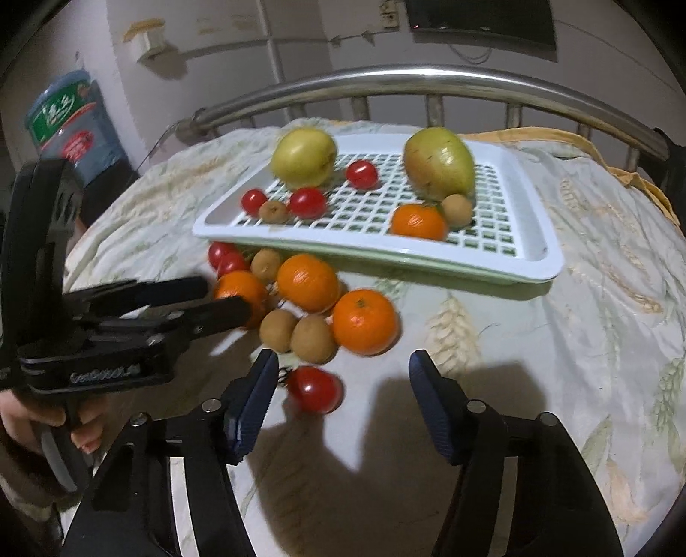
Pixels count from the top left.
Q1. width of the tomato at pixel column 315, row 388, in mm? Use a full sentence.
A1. The width of the tomato at pixel column 315, row 388 is 29 mm.

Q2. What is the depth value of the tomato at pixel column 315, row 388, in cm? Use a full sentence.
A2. Seen from the camera, the tomato at pixel column 315, row 388 lies at a depth of 12 cm.

